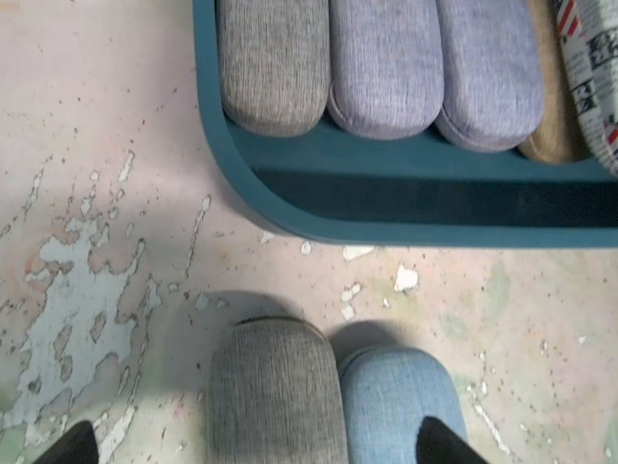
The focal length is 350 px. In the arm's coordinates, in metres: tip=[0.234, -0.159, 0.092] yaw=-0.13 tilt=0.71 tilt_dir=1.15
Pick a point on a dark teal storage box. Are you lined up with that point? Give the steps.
Dark teal storage box: at (345, 188)
Where the gripper would land if it went straight down: (229, 379)
Error right in the image: about 0.070 m
Error up in the image: about 0.088 m
Image right, in the arm's axes = (cos(yaw), sin(yaw)) = (cos(-0.13), sin(-0.13)) = (0.992, -0.130)
Image up, in the arm's axes = (-sin(yaw), cos(yaw)) = (0.130, 0.992)
Move = error right * image right + error up * image up = 0.070 * (0.992, -0.130) + 0.088 * (0.130, 0.992) = (0.081, 0.078) m
Goal = tip + move = (0.234, -0.159) + (0.081, 0.078) = (0.315, -0.081) m
Length of the move = sqrt(0.081^2 + 0.078^2) = 0.112 m
Lined up (within 0.02 m)? 0.112 >= 0.02, so no
